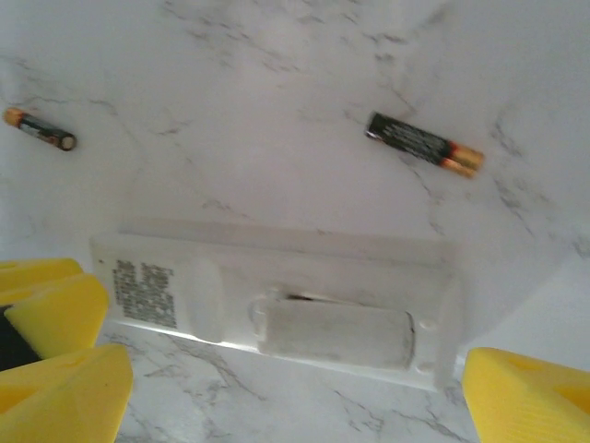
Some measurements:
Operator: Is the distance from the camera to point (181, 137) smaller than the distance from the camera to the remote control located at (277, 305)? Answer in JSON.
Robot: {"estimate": false}
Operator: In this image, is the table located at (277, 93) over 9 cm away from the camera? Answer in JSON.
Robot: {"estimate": true}
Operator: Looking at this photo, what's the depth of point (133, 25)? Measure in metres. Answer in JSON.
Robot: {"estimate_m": 0.171}
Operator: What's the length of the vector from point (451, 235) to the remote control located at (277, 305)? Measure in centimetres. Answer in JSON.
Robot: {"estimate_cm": 7.6}
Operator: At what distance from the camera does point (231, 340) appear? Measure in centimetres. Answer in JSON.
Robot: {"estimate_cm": 16.8}
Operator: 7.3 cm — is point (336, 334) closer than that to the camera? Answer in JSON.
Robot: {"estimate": false}
